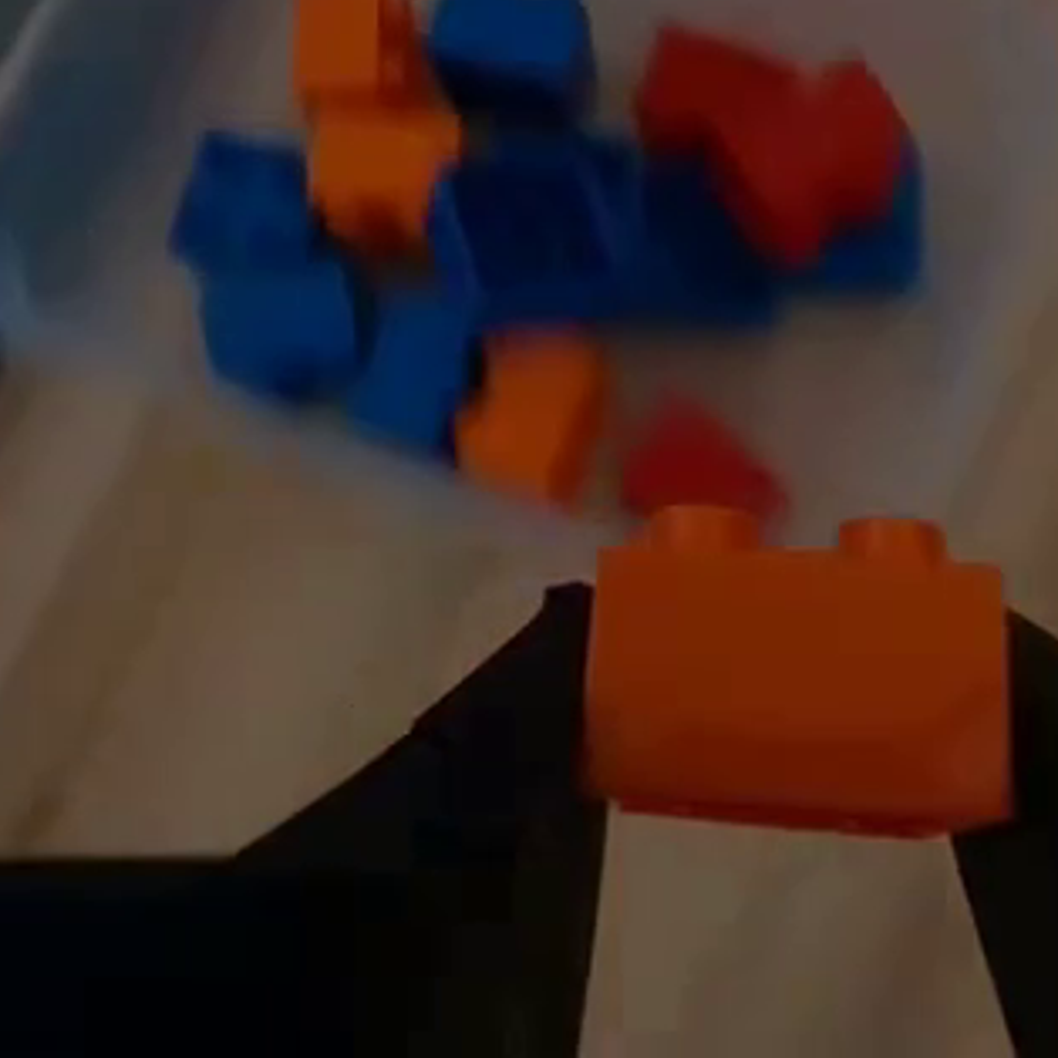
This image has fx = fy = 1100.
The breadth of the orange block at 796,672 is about 21 mm.
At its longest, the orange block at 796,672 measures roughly 31 mm.
